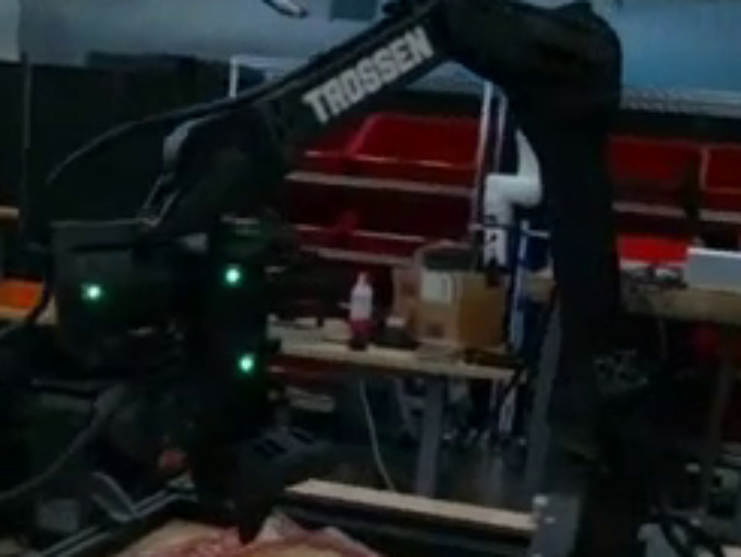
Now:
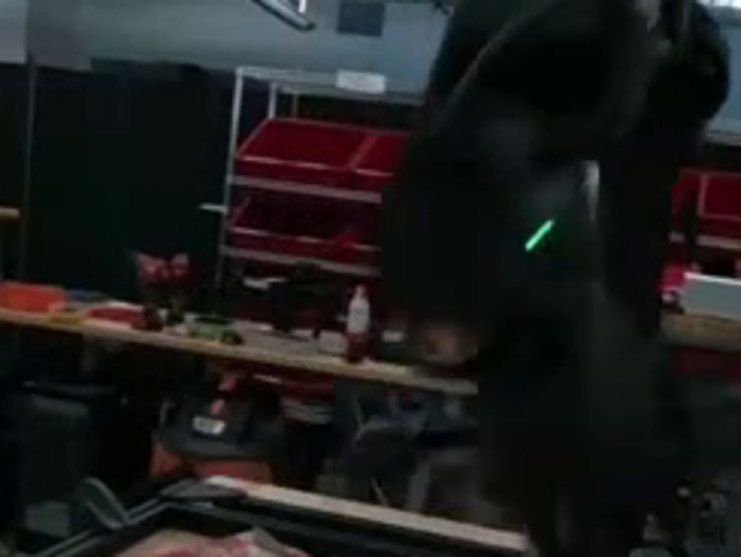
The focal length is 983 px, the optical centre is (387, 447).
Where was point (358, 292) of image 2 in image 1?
[360, 278]
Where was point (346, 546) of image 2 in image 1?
[354, 532]
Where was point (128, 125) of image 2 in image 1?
[124, 119]
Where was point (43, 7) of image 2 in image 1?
[35, 4]
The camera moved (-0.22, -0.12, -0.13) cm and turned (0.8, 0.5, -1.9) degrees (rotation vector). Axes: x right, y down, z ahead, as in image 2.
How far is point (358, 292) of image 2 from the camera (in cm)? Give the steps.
In image 1: (360, 278)
Lens distortion: small
Corrected for the turn = (360, 278) rotated by (-0.8, -0.5, 1.9) degrees = (357, 291)
Disparity in x = 357 − 358 = -1 px, too small to triangulate
Estimated depth ≈ 350.4 cm
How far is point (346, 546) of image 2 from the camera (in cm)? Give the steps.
In image 1: (354, 532)
Lens distortion: small
Corrected for the turn = (354, 532) rotated by (-0.8, -0.5, 1.9) degrees = (342, 545)
Disparity in x = 342 − 346 = -4 px, too small to triangulate
Estimated depth ≈ 81.2 cm
